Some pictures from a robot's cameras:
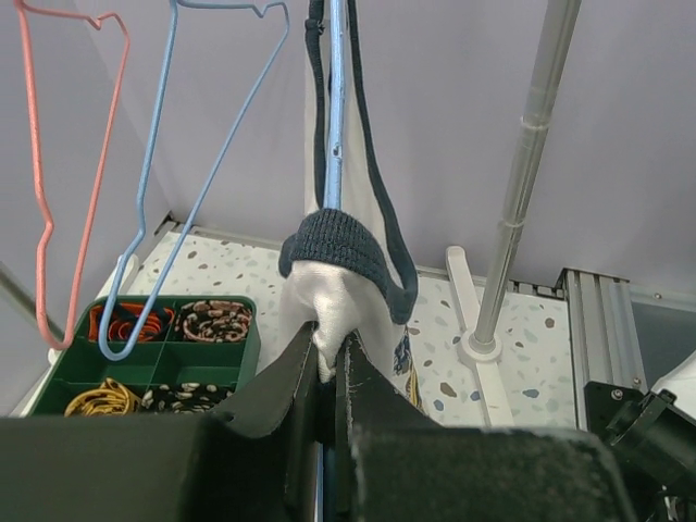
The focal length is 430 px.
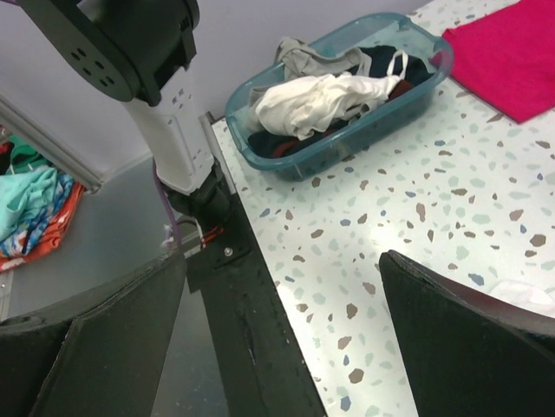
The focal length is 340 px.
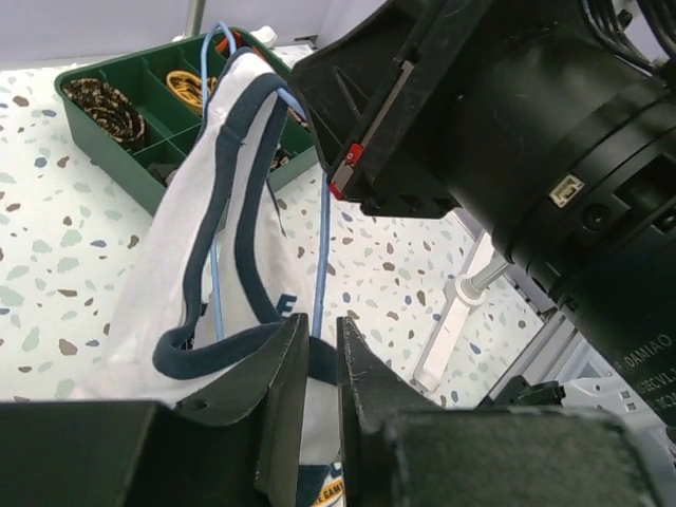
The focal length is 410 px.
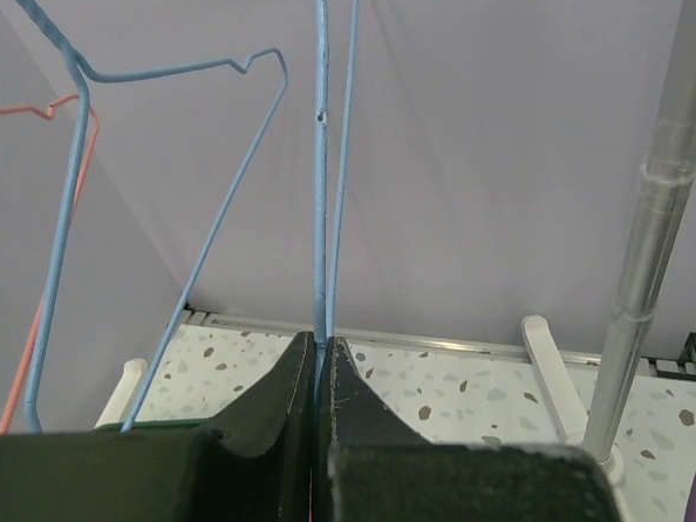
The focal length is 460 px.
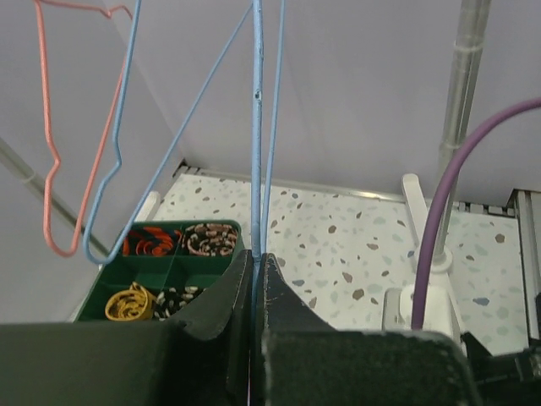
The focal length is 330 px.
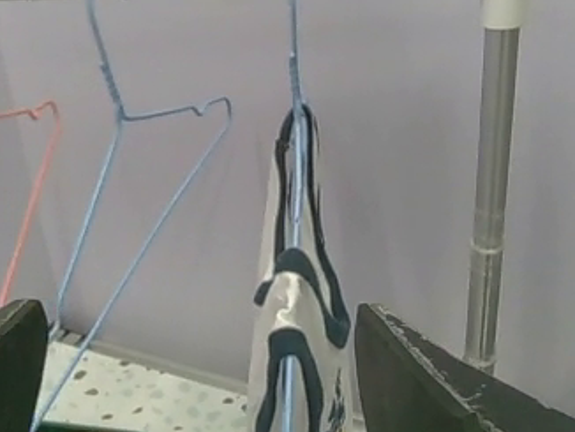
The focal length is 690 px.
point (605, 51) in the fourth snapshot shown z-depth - 36 cm
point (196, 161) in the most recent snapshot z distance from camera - 79 cm
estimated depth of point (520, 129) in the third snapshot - 10 cm
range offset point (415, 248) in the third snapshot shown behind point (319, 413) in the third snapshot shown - 50 cm
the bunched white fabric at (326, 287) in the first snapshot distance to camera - 12 cm
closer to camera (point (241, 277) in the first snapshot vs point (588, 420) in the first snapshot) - point (588, 420) in the first snapshot
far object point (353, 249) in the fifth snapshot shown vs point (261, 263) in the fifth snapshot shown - point (353, 249) in the fifth snapshot shown
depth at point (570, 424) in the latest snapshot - 9 cm
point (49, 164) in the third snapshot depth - 48 cm
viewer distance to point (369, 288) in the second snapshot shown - 45 cm
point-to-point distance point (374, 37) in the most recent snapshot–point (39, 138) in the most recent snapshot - 46 cm
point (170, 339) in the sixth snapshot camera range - 95 cm
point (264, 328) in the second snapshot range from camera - 47 cm
